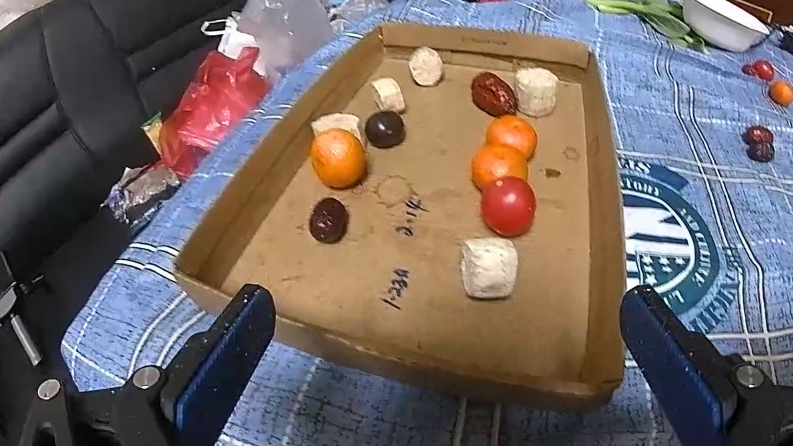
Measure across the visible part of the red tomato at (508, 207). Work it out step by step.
Actual span ≈ 3.0 cm
Endpoints: (480, 207), (536, 207)
Span in pixels = 536 - 480 = 56 px
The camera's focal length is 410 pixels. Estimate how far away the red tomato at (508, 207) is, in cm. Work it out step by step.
Depth = focal length × actual span / span in pixels = 410 × 3.0 / 56 = 22.0 cm
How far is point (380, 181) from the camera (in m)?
0.260
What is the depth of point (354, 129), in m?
0.269
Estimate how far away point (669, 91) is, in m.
0.359
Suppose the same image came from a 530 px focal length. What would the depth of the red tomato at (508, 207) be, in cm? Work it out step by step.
Depth = focal length × actual span / span in pixels = 530 × 3.0 / 56 = 28.4 cm
